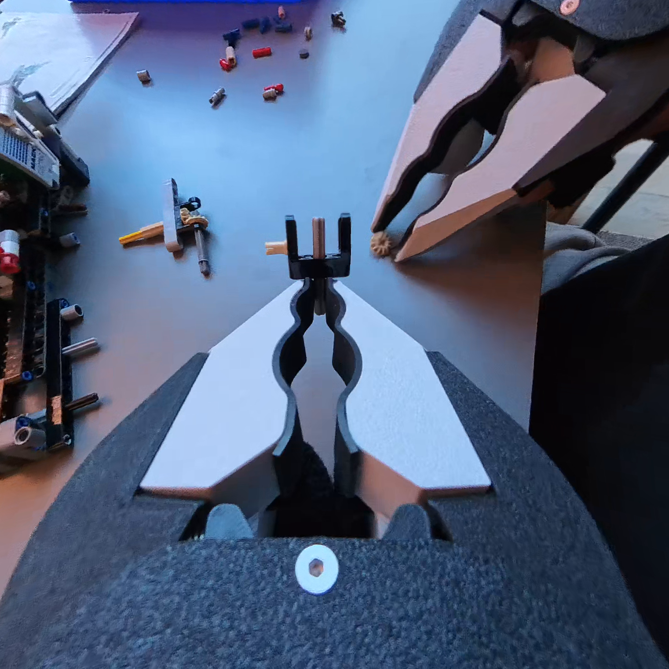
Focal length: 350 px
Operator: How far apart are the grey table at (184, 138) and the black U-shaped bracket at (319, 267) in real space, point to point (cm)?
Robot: Approximately 20.0 centimeters
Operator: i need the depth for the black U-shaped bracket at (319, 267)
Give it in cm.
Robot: Approximately 13.7 centimeters
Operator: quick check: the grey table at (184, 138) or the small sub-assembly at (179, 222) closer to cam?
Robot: The small sub-assembly
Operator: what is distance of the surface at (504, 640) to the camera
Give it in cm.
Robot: Approximately 4.6 centimeters
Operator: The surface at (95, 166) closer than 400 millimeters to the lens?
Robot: Yes
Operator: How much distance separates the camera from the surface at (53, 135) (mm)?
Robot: Approximately 220 millimeters
